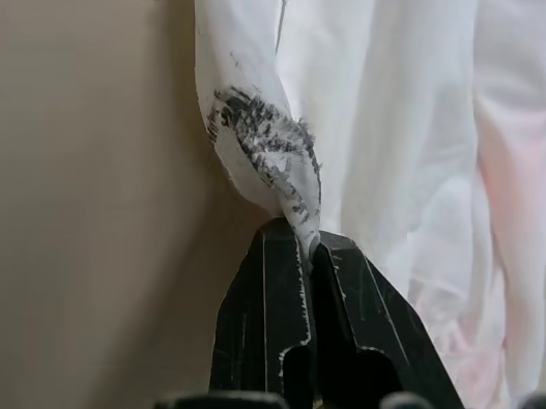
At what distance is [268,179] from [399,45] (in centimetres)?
7.7

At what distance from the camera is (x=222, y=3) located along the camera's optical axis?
0.242 feet

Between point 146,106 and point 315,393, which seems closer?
point 315,393

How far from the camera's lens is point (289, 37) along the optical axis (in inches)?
3.97

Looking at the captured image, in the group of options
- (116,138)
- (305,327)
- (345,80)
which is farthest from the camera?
(345,80)

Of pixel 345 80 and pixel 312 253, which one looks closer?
pixel 312 253

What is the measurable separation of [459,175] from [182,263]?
0.113 metres

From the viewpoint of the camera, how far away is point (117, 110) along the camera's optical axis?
0.083 meters

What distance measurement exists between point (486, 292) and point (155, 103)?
0.175m

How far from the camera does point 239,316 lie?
63 millimetres

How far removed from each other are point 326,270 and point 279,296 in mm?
11

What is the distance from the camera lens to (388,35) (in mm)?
123

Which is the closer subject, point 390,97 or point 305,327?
point 305,327

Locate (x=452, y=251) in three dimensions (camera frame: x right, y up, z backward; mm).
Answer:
(71, -18, -161)

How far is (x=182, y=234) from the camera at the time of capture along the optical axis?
0.312ft

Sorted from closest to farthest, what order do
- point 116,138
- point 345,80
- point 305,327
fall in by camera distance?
point 305,327
point 116,138
point 345,80

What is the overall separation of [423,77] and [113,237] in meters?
0.104

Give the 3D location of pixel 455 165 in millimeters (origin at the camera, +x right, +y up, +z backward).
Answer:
(68, 15, -151)

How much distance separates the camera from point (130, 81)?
0.084 meters

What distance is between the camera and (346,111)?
11.6 cm

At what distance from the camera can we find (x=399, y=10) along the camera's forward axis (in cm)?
12.4

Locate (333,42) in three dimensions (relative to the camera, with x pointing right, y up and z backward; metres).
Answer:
(0.016, 0.043, -0.111)

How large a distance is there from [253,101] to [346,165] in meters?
0.053
